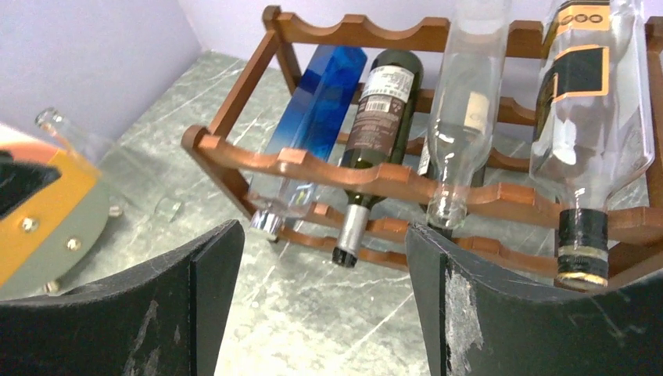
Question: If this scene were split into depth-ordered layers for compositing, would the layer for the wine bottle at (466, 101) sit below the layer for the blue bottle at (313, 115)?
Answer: no

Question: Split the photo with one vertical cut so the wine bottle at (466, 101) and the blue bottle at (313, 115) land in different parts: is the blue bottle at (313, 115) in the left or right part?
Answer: left

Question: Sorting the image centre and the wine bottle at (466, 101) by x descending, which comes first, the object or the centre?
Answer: the object

